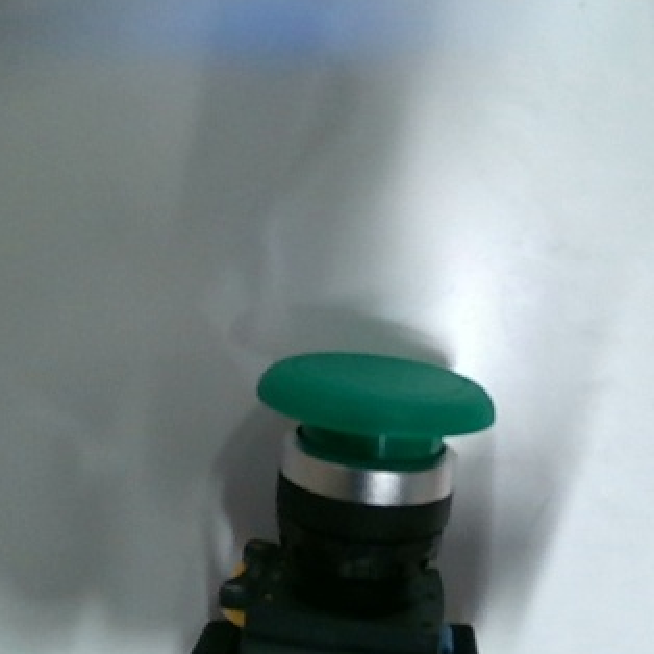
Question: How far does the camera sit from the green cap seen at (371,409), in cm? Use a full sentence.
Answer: The range from the camera to the green cap seen at (371,409) is 12.2 cm.

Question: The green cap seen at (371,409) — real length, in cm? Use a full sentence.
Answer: The longest visible dimension of the green cap seen at (371,409) is 3.6 cm.

